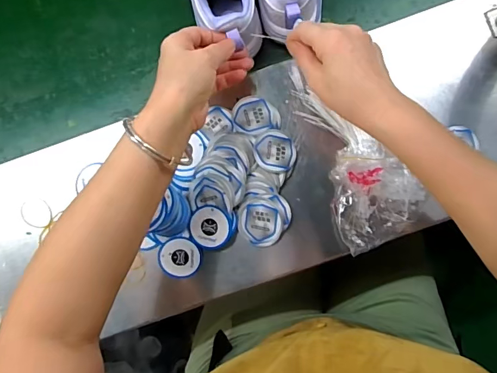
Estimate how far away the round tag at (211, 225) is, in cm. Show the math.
Edges: (189, 227), (233, 227)
True size ≈ 5.0 cm
Size in the image = 233 − 189 = 44 px
Focal length ≈ 410 px
Depth = focal length × true size ÷ size in the image = 410 × 5.0 ÷ 44 = 46.6 cm
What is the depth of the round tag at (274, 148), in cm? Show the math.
Edges: (274, 129), (274, 172)
True size ≈ 4.9 cm
Size in the image = 172 − 129 = 43 px
Depth = focal length × true size ÷ size in the image = 410 × 4.9 ÷ 43 = 46.7 cm
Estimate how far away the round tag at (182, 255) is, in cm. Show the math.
Edges: (157, 257), (201, 257)
True size ≈ 5.1 cm
Size in the image = 201 − 157 = 44 px
Depth = focal length × true size ÷ size in the image = 410 × 5.1 ÷ 44 = 47.5 cm
